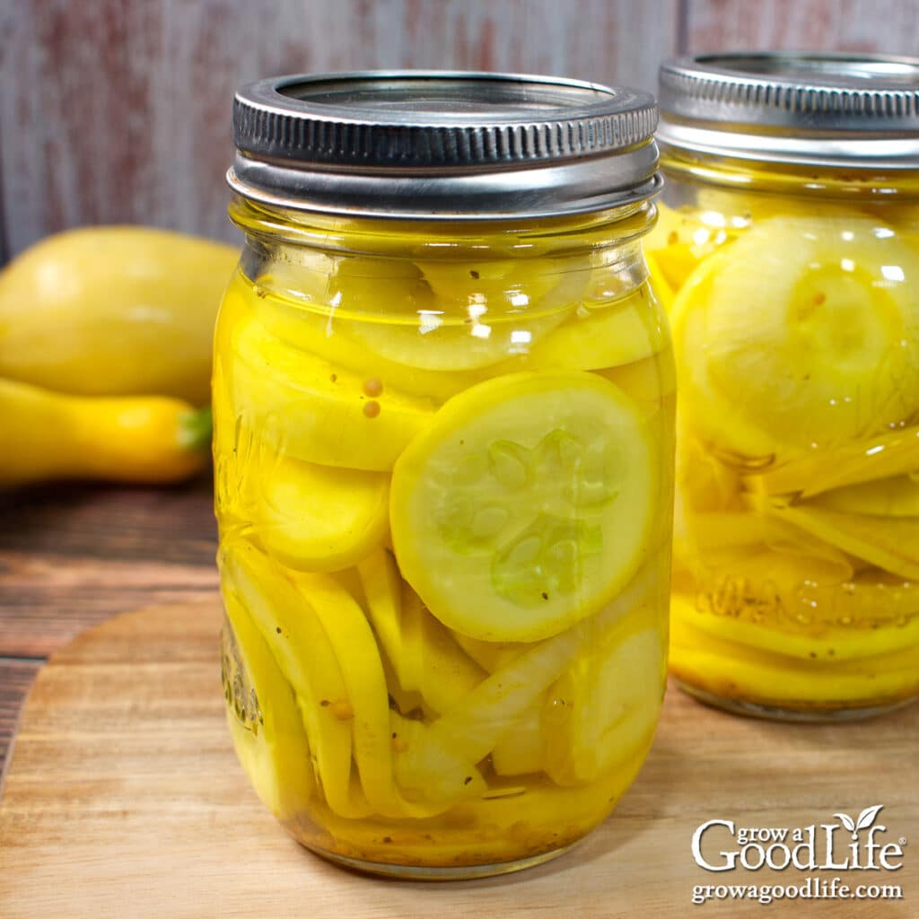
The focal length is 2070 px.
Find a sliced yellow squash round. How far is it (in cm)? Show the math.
Position in the image: (299, 667)
Edges: (240, 540), (365, 816)
Size in pixels = √((365 − 240)² + (816 − 540)²) = 303 px
Physical size ≈ 5.3 cm
Distance from the camera = focal length × physical size ÷ size in pixels = 2070 × 5.3 ÷ 303 = 36.2 cm
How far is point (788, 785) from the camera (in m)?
0.411
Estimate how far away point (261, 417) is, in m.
0.356
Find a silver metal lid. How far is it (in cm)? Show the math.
Position in the image: (444, 144)
Edges: (234, 141), (653, 148)
Size in pixels = √((653 − 234)² + (148 − 141)²) = 419 px
Physical size ≈ 6.8 cm
Distance from the camera = focal length × physical size ÷ size in pixels = 2070 × 6.8 ÷ 419 = 33.6 cm
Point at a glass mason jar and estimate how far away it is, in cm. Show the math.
Position in the image: (445, 464)
Edges: (445, 78), (445, 872)
Size in pixels = 872 − 78 = 794 px
Physical size ≈ 13.6 cm
Distance from the camera = focal length × physical size ÷ size in pixels = 2070 × 13.6 ÷ 794 = 35.5 cm
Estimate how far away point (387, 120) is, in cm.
33.0
